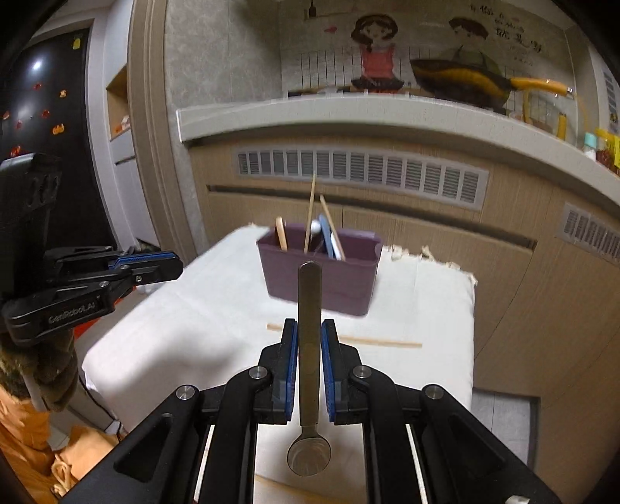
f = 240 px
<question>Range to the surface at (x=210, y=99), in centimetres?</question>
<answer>62.0 centimetres</answer>
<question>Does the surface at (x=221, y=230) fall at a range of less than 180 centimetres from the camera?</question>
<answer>yes</answer>
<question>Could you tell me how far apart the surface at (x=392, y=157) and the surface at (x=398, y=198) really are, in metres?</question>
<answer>0.082 metres</answer>
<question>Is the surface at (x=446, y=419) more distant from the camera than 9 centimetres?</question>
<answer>no</answer>
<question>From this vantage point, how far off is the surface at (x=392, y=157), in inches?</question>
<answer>15.7 inches</answer>
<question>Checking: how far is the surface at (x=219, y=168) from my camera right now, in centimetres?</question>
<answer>60.8 centimetres</answer>
